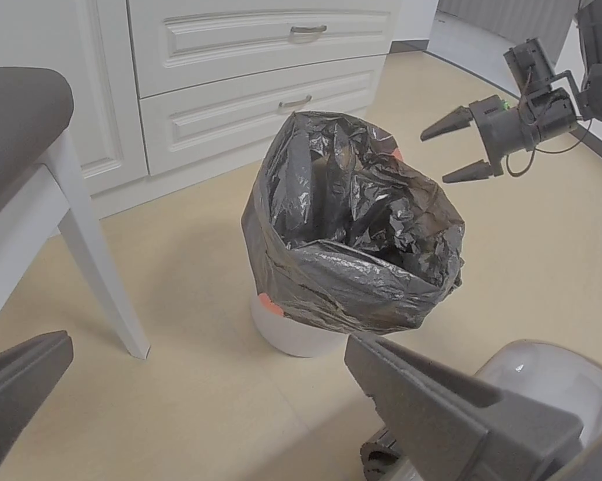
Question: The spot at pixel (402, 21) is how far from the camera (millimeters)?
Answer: 1742 millimeters.

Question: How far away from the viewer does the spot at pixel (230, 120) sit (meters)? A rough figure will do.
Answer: 0.62 meters.

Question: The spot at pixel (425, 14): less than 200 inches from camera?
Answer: Yes.

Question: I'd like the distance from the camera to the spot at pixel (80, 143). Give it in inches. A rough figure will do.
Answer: 16 inches.

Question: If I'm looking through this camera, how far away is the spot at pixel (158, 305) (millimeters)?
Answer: 487 millimeters.

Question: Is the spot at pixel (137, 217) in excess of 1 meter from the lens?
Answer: No.

